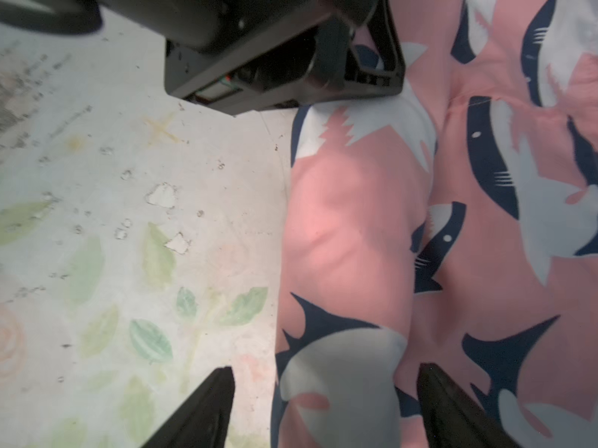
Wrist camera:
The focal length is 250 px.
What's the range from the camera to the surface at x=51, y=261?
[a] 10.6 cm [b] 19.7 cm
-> [b]
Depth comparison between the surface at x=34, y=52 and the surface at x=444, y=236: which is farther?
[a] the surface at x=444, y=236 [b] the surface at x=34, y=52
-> [b]
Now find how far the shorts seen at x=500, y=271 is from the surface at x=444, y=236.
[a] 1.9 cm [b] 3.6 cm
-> [b]
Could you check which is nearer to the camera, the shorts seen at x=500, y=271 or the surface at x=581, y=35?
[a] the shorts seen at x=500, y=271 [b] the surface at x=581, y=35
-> [a]
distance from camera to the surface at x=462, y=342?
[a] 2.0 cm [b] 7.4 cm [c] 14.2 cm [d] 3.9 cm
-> [c]
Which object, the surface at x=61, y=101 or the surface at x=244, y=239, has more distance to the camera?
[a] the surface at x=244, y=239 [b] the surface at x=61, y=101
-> [b]
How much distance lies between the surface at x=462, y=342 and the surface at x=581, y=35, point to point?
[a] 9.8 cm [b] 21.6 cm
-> [b]
